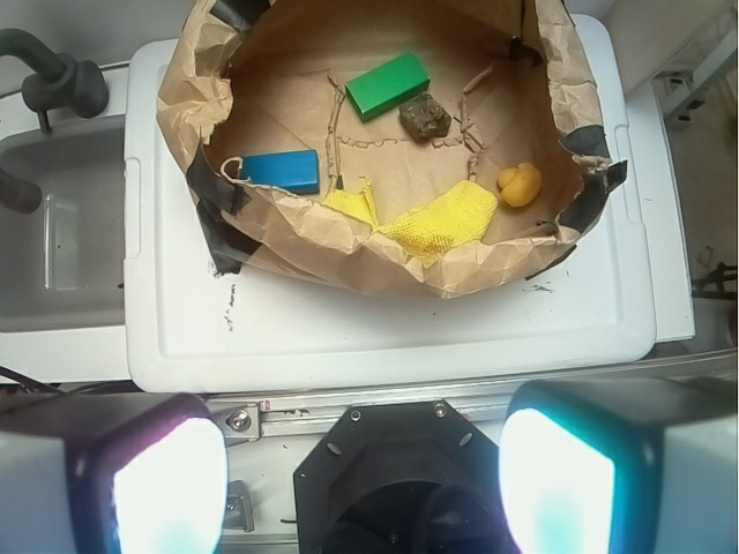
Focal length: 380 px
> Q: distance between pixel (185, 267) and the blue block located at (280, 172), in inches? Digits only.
4.2
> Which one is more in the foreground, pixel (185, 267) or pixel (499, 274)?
pixel (499, 274)
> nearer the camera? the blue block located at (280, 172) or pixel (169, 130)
pixel (169, 130)
